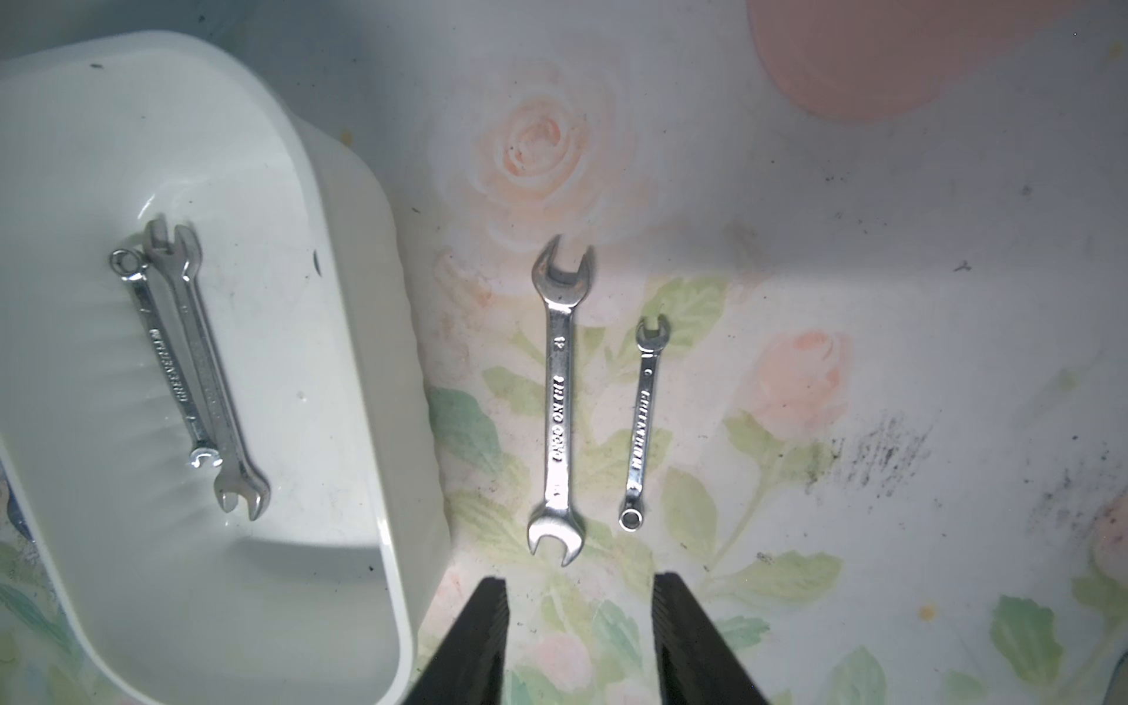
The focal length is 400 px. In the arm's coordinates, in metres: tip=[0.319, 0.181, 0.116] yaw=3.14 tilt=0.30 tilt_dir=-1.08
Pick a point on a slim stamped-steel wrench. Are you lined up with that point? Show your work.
Slim stamped-steel wrench: at (127, 260)
Where the gripper would land: (599, 428)
Error right in the picture ~ -0.239 m
Error up in the picture ~ 0.075 m
Picture right, in the arm's axes = (cos(yaw), sin(yaw)) = (cos(3.14), sin(3.14)) = (-1.000, 0.002)
Picture up, in the arm's axes = (-sin(yaw), cos(yaw)) = (-0.002, -1.000)
Move = error right * picture right + error up * picture up = -0.239 * (-1.000, 0.002) + 0.075 * (-0.002, -1.000) = (0.239, -0.075) m
New position = tip + move = (0.319, 0.181) + (0.239, -0.075) = (0.558, 0.106) m
Distance to move = sqrt(0.239**2 + (-0.075)**2) = 0.250 m
Lined up (within 0.02 m)? 0.250 >= 0.02, so no
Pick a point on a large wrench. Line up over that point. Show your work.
Large wrench: at (174, 253)
Where the gripper would land: (599, 428)
Error right in the picture ~ -0.220 m
Error up in the picture ~ 0.078 m
Picture right, in the arm's axes = (cos(yaw), sin(yaw)) = (cos(3.14), sin(3.14)) = (-1.000, 0.002)
Picture up, in the arm's axes = (-sin(yaw), cos(yaw)) = (-0.002, -1.000)
Move = error right * picture right + error up * picture up = -0.220 * (-1.000, 0.002) + 0.078 * (-0.002, -1.000) = (0.220, -0.078) m
New position = tip + move = (0.319, 0.181) + (0.220, -0.078) = (0.539, 0.103) m
Distance to move = sqrt(0.220**2 + (-0.078)**2) = 0.233 m
Lined up to begin with (within 0.02 m)? 0.233 >= 0.02, so no
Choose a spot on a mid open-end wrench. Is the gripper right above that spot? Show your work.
Mid open-end wrench: at (561, 287)
Where the gripper would land: (599, 428)
Error right in the picture ~ -0.018 m
Error up in the picture ~ 0.063 m
Picture right, in the arm's axes = (cos(yaw), sin(yaw)) = (cos(3.14), sin(3.14)) = (-1.000, 0.002)
Picture up, in the arm's axes = (-sin(yaw), cos(yaw)) = (-0.002, -1.000)
Move = error right * picture right + error up * picture up = -0.018 * (-1.000, 0.002) + 0.063 * (-0.002, -1.000) = (0.018, -0.063) m
New position = tip + move = (0.319, 0.181) + (0.018, -0.063) = (0.337, 0.118) m
Distance to move = sqrt(0.018**2 + (-0.063)**2) = 0.066 m
Lined up (within 0.02 m)? 0.066 >= 0.02, so no
